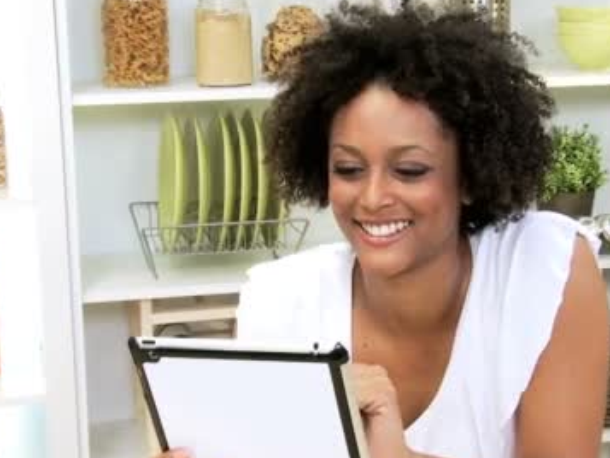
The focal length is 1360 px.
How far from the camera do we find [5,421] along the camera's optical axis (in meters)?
2.84

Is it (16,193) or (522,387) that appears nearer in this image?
(522,387)

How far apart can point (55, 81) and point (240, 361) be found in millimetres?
1325

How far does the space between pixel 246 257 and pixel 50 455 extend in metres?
0.58

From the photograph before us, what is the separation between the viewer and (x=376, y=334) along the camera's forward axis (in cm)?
181

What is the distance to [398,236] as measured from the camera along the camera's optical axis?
1.65m

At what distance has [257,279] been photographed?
1.82m

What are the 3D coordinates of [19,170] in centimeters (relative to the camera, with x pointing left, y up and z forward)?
(57, 12, 274)

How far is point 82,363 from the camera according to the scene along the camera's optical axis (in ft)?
8.25

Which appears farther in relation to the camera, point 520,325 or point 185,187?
point 185,187

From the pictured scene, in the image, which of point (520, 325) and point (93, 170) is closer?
point (520, 325)

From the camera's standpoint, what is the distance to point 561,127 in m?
2.99

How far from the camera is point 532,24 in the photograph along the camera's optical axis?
3.00 meters

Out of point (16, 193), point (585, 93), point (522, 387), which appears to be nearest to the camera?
point (522, 387)

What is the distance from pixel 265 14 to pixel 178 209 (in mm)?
441

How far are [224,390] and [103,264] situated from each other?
5.28 feet

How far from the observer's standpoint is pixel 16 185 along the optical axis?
2748mm

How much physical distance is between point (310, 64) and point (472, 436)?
1.67 ft

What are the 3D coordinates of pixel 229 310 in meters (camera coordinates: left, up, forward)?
(0.15, -0.16, 2.67)

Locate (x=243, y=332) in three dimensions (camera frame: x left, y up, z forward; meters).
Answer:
(0.08, -0.14, 1.81)

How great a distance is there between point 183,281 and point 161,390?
55.1 inches

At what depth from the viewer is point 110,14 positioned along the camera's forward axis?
2578 millimetres

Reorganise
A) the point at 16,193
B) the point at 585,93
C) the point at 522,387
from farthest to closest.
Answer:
the point at 585,93 > the point at 16,193 > the point at 522,387
